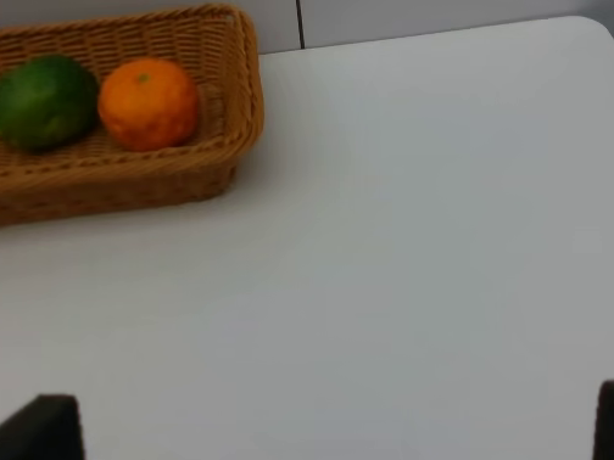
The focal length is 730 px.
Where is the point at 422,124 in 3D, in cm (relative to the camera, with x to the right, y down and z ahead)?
(9.4, -8.6, 59.7)

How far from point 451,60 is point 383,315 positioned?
29.7 cm

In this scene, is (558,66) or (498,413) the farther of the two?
(558,66)

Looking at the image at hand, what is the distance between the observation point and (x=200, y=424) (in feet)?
1.38

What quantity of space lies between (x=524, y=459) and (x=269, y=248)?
0.717 feet

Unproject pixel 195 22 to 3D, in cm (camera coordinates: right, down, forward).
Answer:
(-9.6, -17.9, 63.8)

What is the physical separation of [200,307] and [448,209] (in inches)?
7.43

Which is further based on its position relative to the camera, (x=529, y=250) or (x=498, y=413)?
(x=529, y=250)

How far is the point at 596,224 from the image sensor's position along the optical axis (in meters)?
0.50

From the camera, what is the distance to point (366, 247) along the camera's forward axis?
0.51m

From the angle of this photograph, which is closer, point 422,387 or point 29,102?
point 422,387

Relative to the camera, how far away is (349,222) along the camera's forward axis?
0.53 m

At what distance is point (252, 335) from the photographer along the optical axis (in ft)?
1.52

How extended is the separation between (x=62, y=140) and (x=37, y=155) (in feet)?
0.09

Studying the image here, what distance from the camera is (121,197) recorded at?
536mm

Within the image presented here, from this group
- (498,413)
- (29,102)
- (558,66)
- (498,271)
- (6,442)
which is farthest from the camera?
(558,66)

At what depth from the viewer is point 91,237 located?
54.0cm

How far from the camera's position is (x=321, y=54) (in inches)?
27.04

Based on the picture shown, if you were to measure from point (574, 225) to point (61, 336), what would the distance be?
0.35 metres

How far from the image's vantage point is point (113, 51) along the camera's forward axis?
2.105 feet

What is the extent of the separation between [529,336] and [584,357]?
0.03m

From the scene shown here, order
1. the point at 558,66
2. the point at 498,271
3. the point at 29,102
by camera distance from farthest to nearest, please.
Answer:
the point at 558,66 → the point at 29,102 → the point at 498,271

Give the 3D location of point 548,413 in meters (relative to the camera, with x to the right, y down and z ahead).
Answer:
(0.133, 0.101, 0.405)
